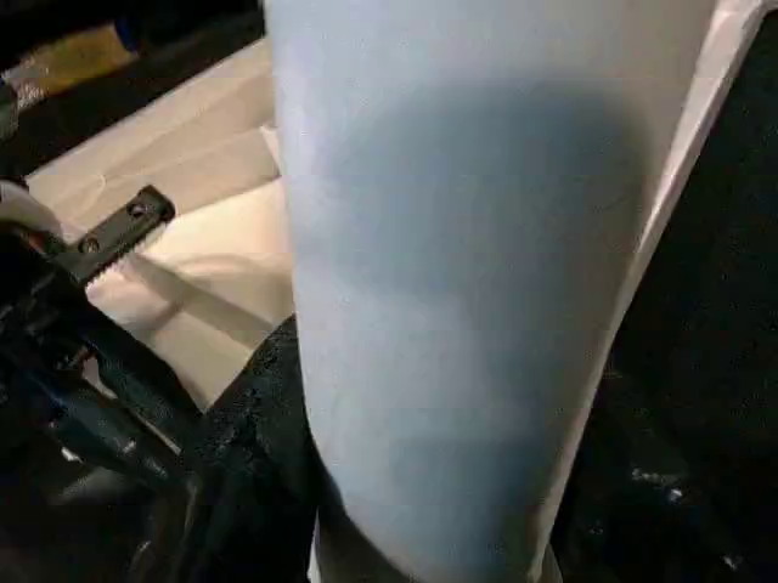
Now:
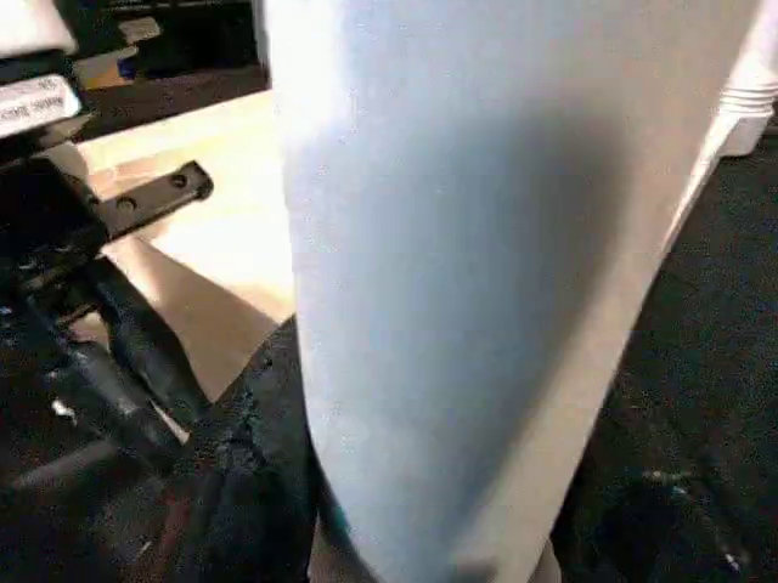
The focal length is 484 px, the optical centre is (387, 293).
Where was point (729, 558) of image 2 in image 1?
on the gripper
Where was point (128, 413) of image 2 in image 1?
[126, 450]
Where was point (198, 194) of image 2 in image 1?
[161, 218]
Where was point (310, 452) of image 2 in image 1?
on the gripper
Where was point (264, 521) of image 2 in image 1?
on the gripper
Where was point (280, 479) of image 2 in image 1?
on the gripper
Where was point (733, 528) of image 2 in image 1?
on the gripper
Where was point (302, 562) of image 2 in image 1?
on the gripper
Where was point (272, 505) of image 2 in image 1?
on the gripper
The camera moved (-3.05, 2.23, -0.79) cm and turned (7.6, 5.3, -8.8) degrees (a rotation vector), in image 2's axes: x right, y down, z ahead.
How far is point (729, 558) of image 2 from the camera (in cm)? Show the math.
In image 1: it moves with the camera, so can't triangulate
Depth ≈ 5.5 cm
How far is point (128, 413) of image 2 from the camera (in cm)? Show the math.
In image 1: (126, 450)
Lens distortion: small
Without the rotation = (126, 450) rotated by (-7.6, -5.3, 8.8) degrees = (21, 485)
Parallax in x = 21 − 128 = -107 px
Pixels from centre = 21 − 387 = -366 px
Depth = (focal length × move right − pixels from centre × move ahead) ÷ parallax = (484 × (-3.05) − (-366) × (-0.79)) ÷ (-107) = (-1476.2 − 289.14) ÷ (-107) = -1765.34 ÷ (-107) = 16.5 cm
